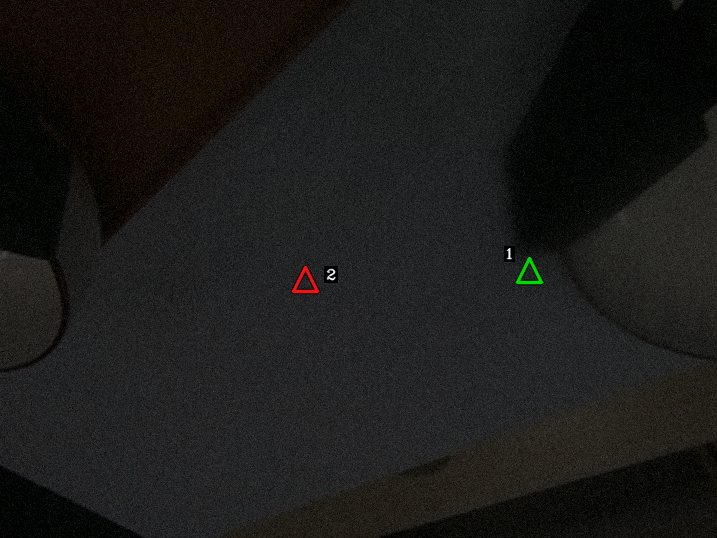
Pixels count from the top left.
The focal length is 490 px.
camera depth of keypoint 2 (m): 0.224
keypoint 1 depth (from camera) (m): 0.211
